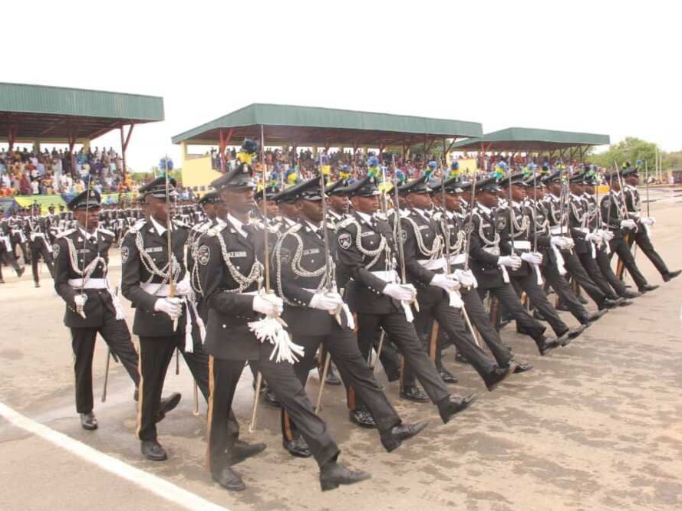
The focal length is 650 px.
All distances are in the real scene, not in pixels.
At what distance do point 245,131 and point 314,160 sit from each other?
499 cm

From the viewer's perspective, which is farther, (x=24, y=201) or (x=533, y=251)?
(x=24, y=201)

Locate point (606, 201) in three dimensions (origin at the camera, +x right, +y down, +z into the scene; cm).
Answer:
(407, -84, 996)

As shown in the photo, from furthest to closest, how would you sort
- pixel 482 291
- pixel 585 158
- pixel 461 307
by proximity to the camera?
pixel 585 158, pixel 482 291, pixel 461 307

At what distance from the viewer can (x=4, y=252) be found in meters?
17.8

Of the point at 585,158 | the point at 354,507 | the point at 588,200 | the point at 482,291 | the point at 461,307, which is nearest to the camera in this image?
the point at 354,507

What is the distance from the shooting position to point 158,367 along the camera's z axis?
4.90 metres

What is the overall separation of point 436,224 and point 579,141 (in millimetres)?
44101

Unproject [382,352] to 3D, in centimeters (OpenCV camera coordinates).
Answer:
(40, 95, 633)

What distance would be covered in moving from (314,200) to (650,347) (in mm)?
4305

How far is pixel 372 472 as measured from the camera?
14.0 ft

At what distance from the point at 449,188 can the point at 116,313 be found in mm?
3480

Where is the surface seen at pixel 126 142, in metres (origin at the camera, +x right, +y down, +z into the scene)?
(-9.20, -4.88, 28.24)

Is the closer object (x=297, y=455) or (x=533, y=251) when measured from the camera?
(x=297, y=455)

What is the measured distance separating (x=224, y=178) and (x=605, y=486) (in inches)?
119

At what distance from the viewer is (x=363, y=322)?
532 cm

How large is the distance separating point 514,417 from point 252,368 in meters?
2.08

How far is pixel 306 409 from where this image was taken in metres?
3.98

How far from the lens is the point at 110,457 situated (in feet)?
15.5

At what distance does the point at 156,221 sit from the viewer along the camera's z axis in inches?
197

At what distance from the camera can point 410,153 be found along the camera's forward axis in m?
45.5

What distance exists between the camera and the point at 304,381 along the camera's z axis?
476 cm
